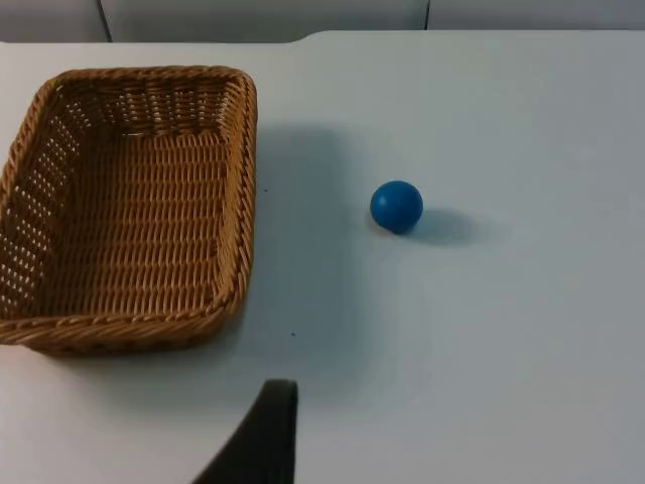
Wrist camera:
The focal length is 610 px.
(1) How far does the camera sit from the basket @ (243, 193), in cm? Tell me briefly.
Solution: Around 46.6 cm.
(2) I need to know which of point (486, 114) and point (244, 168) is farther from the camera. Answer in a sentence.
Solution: Point (486, 114) is further away.
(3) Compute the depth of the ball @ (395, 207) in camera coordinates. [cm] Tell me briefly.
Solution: Roughly 49.5 cm from the viewpoint.
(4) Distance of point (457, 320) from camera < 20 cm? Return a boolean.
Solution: false
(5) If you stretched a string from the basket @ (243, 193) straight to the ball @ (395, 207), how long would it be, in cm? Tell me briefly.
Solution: 12.3 cm
